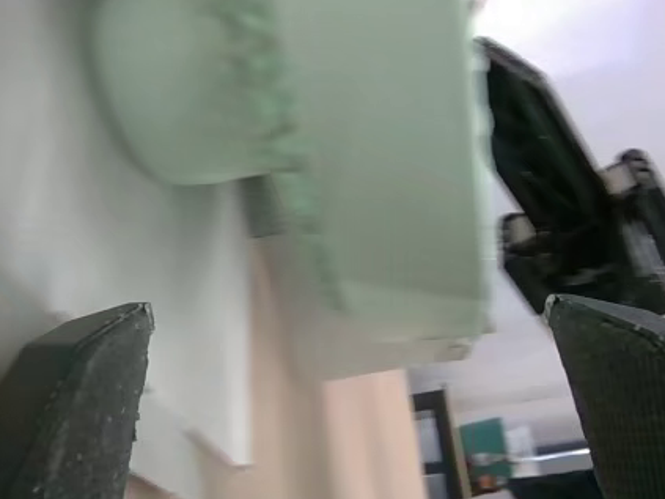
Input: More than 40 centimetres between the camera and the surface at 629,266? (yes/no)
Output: no
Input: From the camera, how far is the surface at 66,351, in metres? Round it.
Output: The camera is 0.07 metres from the surface at 66,351.
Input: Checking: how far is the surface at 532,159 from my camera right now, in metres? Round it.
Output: Roughly 0.21 metres from the viewpoint.
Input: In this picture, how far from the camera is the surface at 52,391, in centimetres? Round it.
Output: The surface at 52,391 sits about 7 centimetres away.
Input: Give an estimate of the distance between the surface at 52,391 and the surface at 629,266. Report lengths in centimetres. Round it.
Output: roughly 19 centimetres
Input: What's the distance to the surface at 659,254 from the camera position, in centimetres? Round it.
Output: The depth is 20 centimetres.
